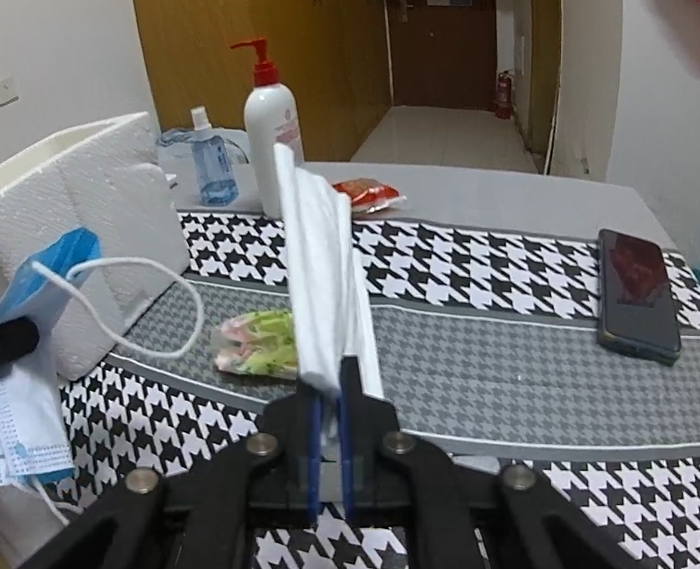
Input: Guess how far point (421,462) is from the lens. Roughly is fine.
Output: 7 centimeters
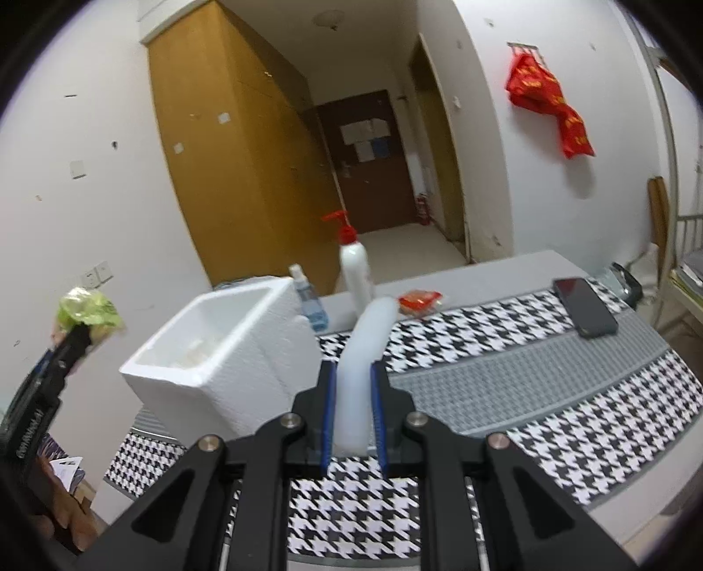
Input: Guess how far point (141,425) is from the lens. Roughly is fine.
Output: 35 centimeters
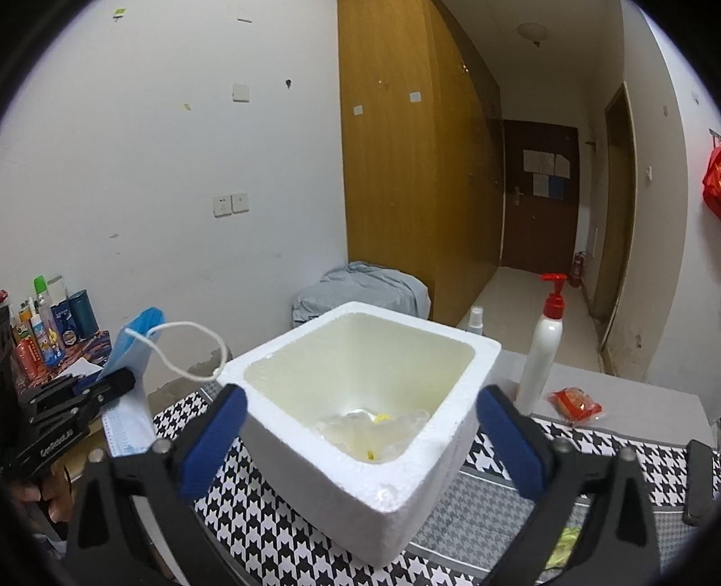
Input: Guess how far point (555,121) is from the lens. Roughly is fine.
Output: 223 centimeters
